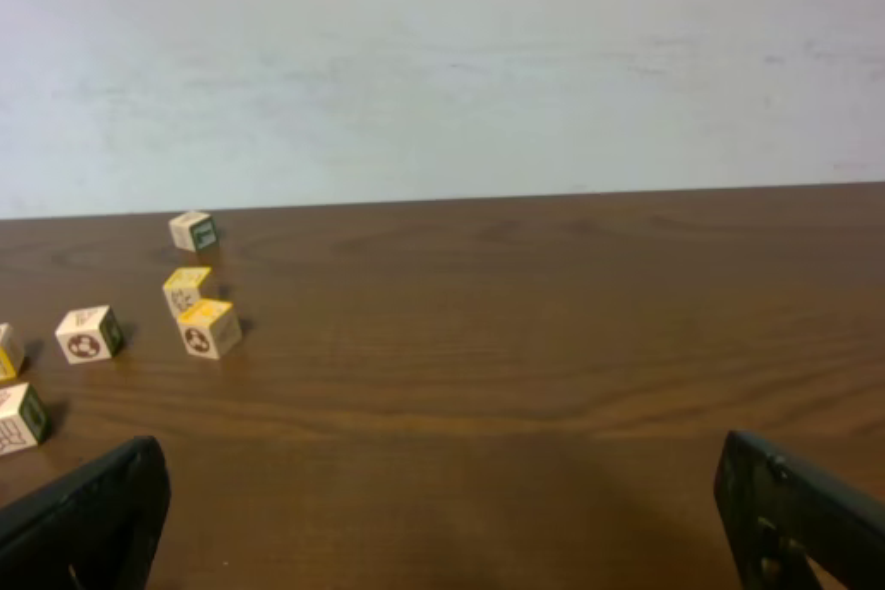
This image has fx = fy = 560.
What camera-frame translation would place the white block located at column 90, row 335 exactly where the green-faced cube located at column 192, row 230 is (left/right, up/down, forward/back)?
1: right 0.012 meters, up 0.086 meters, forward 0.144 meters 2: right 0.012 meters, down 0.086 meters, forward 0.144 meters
1
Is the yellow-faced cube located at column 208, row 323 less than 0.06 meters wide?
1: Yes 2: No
1
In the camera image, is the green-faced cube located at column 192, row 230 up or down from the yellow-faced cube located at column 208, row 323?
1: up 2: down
1
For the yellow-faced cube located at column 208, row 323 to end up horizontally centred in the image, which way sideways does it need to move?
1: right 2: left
1
